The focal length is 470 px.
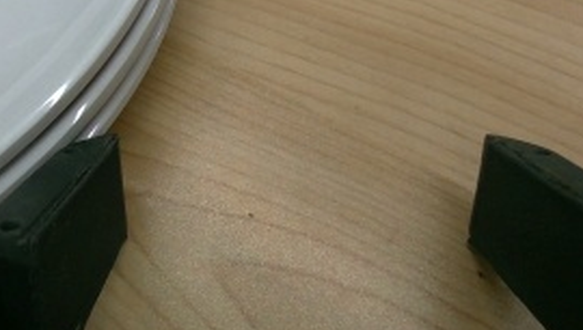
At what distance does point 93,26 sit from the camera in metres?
0.090

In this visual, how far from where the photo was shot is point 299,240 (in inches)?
4.07

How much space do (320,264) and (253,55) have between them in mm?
58

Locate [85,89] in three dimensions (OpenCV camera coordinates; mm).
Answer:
(-40, -15, 88)

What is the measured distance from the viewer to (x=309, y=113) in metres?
0.117

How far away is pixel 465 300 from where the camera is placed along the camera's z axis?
10.0 cm

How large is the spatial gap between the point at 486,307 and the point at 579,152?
1.84 inches

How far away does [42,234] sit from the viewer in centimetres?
5.7

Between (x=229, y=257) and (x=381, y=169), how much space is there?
40 millimetres

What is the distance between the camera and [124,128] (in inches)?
4.42

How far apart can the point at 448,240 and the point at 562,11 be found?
3.18 inches

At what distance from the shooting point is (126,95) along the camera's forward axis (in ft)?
0.319

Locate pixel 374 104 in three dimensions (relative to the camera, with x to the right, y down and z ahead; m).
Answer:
(0.021, -0.015, 0.119)

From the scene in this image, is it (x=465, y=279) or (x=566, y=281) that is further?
(x=465, y=279)

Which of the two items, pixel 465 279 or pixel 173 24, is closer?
pixel 465 279

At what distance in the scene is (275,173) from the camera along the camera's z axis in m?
0.110

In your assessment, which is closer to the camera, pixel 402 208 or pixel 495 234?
pixel 495 234

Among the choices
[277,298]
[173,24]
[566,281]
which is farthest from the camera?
[173,24]

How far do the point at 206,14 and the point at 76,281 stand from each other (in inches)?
3.40

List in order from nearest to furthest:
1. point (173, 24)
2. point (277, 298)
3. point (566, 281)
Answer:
point (566, 281) < point (277, 298) < point (173, 24)

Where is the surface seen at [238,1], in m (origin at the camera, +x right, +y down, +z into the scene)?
(-0.015, -0.048, 0.132)

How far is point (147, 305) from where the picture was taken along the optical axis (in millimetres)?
95
